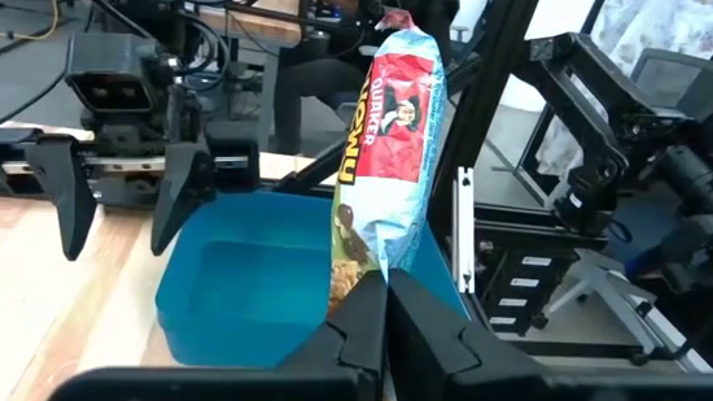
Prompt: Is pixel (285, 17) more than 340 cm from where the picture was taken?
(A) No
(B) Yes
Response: A

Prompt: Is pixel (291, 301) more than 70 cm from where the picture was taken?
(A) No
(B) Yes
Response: A

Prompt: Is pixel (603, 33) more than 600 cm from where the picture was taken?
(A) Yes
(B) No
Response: B

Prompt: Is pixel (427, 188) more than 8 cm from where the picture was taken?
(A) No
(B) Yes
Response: B

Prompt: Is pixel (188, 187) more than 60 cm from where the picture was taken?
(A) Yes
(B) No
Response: B

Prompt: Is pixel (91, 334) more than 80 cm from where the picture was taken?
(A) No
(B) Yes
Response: A

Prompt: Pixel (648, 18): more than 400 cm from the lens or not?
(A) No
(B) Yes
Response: A

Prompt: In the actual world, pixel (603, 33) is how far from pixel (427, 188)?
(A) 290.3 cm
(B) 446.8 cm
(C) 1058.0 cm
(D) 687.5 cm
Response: A

